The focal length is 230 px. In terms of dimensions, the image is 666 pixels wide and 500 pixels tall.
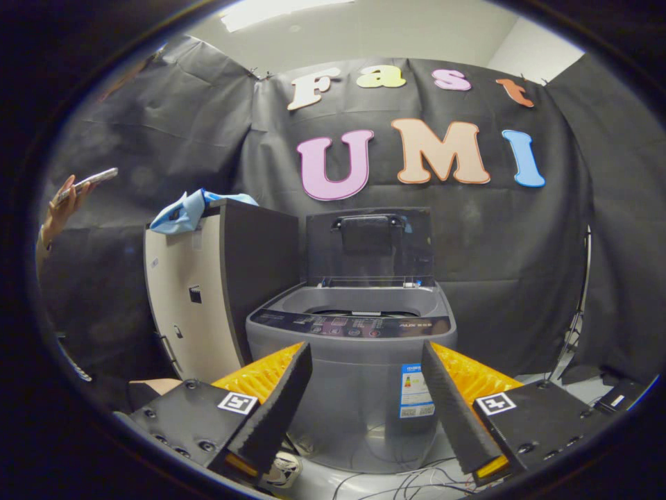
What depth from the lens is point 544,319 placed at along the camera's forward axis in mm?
541

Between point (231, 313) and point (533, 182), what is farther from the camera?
point (533, 182)

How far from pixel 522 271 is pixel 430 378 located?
2.451ft

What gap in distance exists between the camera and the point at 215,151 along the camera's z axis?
2.328 ft

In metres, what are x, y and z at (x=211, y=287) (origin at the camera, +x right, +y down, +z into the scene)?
(-0.218, 0.071, 0.359)

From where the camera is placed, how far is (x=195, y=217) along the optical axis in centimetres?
34.2

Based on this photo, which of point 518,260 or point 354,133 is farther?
point 354,133

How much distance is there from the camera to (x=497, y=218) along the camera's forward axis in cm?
60.3

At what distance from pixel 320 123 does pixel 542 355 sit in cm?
144.7

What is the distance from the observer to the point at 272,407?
6.9cm

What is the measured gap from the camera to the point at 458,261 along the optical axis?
0.644m

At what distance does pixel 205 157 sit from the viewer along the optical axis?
2.228ft

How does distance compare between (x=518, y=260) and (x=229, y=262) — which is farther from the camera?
(x=518, y=260)

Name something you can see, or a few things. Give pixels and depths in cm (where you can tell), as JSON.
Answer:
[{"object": "tall cabinet", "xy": [202, 298], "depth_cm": 36.5}, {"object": "stand", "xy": [577, 326]}, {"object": "phone", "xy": [91, 178]}, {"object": "grey top-loading washing machine", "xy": [351, 375], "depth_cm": 28.4}]

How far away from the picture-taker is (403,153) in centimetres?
68.2

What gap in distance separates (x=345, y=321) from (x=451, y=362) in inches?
10.24

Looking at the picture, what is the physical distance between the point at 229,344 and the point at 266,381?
33.6 cm

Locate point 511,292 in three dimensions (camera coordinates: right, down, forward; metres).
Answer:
(0.600, 0.162, 0.586)
